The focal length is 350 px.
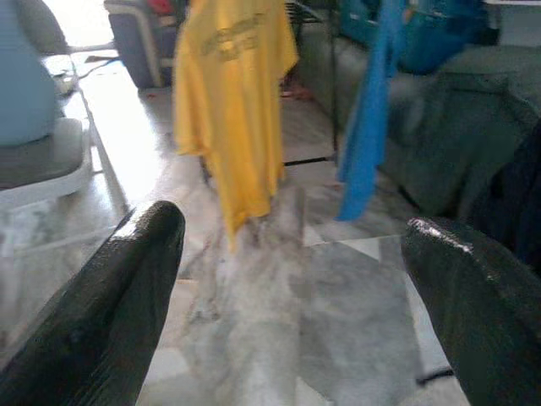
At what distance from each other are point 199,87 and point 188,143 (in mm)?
109

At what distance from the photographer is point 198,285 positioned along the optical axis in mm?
980

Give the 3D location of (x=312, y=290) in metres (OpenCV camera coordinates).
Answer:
(0.112, 0.246, 0.966)

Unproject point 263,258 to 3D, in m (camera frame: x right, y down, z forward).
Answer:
(-0.029, 0.169, 1.053)

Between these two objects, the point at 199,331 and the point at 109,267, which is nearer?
the point at 109,267

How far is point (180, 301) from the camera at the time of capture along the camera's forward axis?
3.095ft

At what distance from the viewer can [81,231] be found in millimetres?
1136

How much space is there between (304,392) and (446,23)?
3.350 feet

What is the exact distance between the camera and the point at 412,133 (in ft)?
3.445

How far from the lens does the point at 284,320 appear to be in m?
0.901

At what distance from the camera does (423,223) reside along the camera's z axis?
0.092 m

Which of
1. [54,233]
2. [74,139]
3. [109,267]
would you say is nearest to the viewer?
[109,267]

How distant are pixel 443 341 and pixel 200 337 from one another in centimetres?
87.1

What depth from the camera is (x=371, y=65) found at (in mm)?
737

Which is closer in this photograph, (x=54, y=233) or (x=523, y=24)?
(x=523, y=24)

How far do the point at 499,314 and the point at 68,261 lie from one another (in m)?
1.189

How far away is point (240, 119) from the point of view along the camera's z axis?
784mm

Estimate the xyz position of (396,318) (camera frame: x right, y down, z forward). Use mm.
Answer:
(328, 304, 901)

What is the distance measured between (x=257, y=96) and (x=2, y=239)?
37.70 inches

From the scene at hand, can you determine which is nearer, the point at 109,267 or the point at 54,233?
the point at 109,267

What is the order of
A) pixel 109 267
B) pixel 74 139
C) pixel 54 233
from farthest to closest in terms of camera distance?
1. pixel 54 233
2. pixel 74 139
3. pixel 109 267

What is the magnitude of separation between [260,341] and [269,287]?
0.160 meters

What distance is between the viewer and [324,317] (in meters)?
0.904
